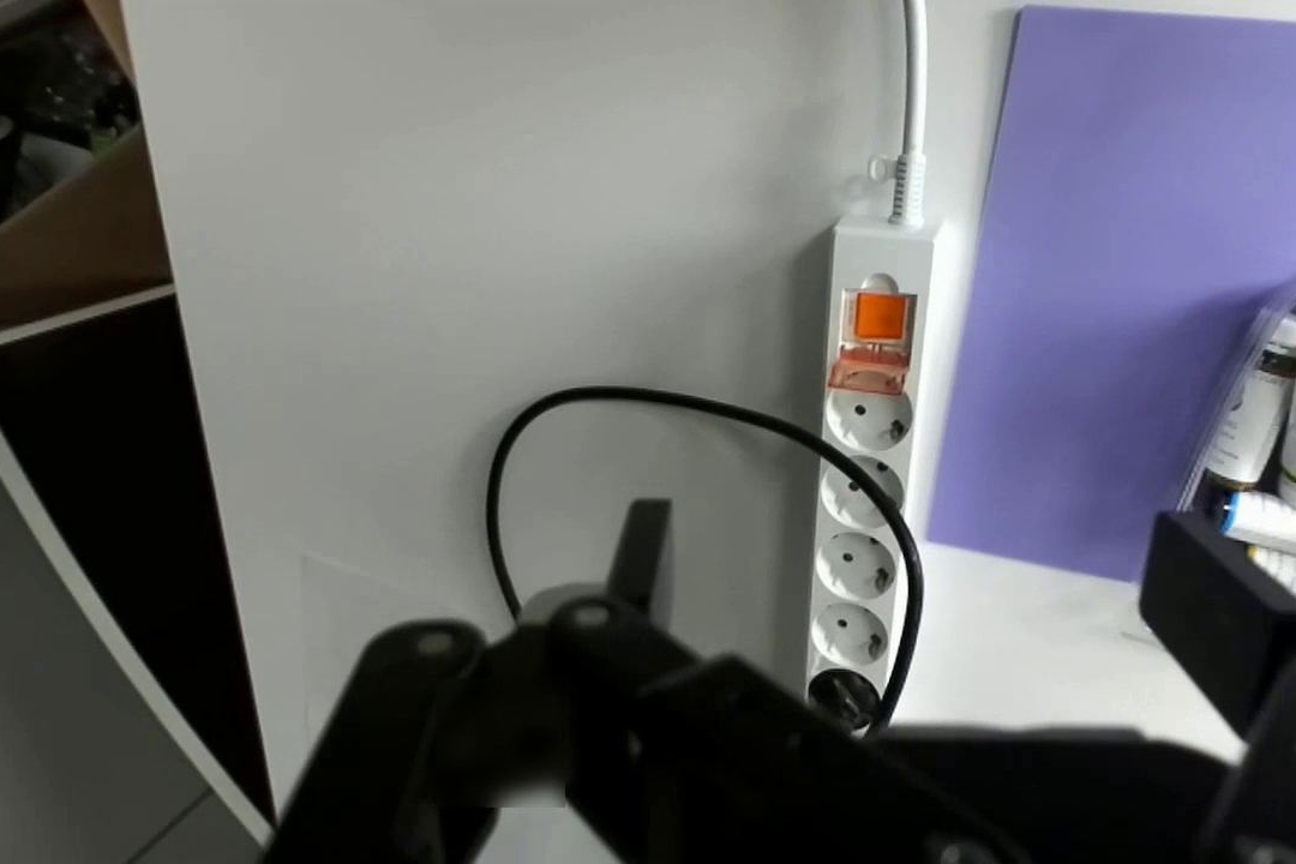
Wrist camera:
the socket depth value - 0.461 meters
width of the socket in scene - 0.042 meters
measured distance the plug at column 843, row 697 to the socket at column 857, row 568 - 0.085 meters
